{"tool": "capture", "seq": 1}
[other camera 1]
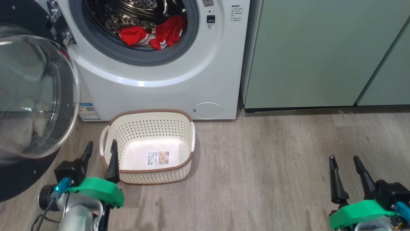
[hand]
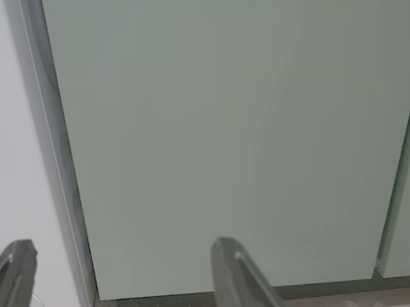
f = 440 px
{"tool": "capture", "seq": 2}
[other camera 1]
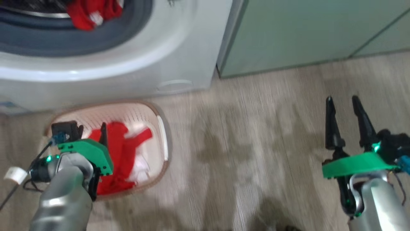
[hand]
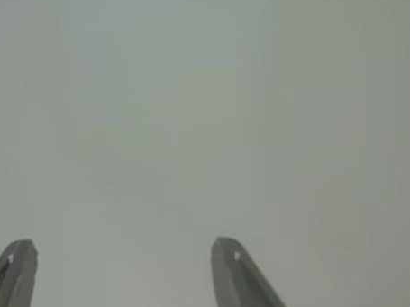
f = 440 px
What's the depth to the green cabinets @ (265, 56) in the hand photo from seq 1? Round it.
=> ~22 in
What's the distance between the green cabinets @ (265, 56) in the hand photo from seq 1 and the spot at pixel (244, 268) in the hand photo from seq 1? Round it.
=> ~19 in
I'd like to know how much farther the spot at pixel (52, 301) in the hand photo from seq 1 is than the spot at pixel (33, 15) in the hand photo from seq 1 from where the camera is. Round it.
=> ~6 in
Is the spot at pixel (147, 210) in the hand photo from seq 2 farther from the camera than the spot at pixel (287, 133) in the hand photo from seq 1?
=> no
